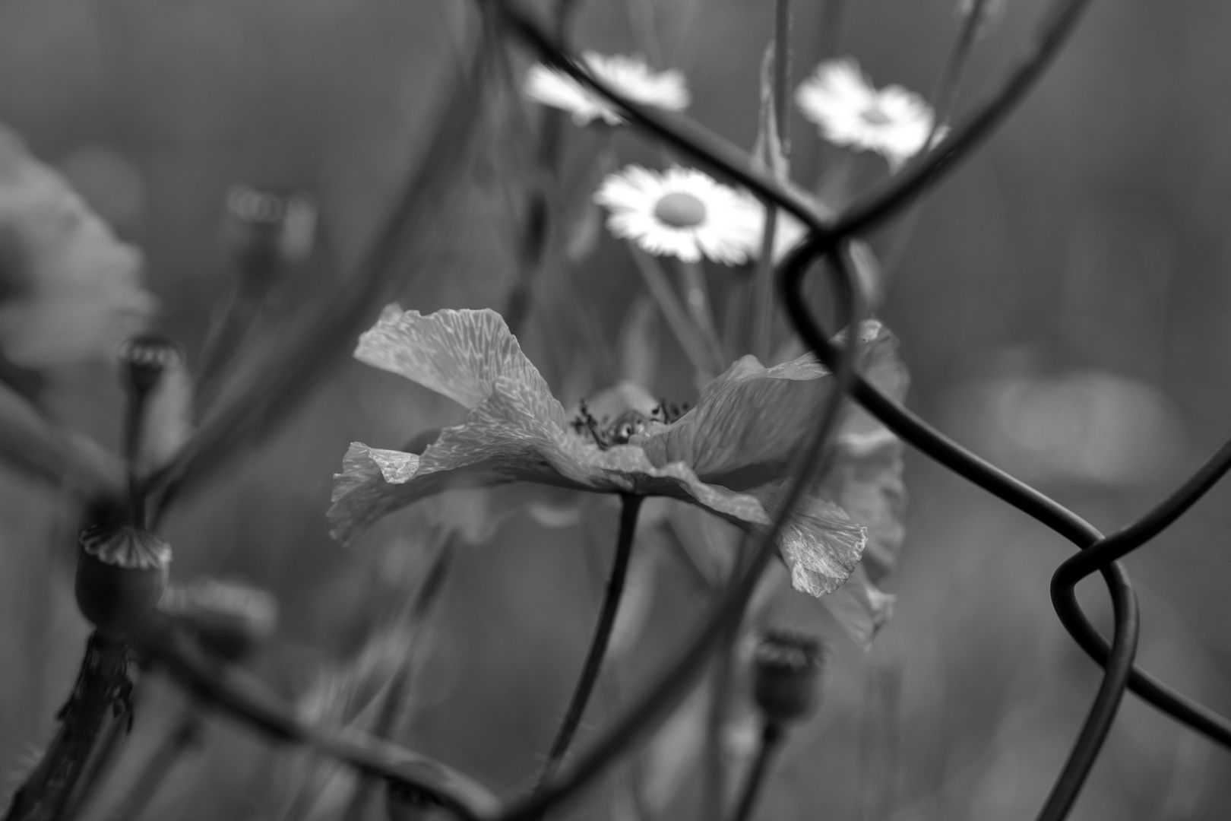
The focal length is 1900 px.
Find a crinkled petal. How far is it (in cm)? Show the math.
Position in the image: (751, 420)
Edges: (655, 462), (887, 339)
Apparent size = √((887 - 655)² + (462 - 339)²) = 263 px
True size ≈ 3.2 cm
Distance = focal length × true size / apparent size = 1900 × 3.2 / 263 = 23.1 cm
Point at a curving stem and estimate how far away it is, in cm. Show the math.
Position in the image: (599, 639)
Edges: (537, 791), (640, 496)
Apparent size = √((640 - 537)² + (791 - 496)²) = 312 px
True size ≈ 3.7 cm
Distance = focal length × true size / apparent size = 1900 × 3.7 / 312 = 22.5 cm
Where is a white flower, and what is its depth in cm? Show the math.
Position in the image: (613, 77)
Edges: (523, 89), (687, 87)
Apparent size = √((687 - 523)² + (89 - 87)²) = 164 px
True size ≈ 2.4 cm
Distance = focal length × true size / apparent size = 1900 × 2.4 / 164 = 27.8 cm
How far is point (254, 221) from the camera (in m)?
0.322
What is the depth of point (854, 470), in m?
0.259
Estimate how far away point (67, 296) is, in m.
0.292
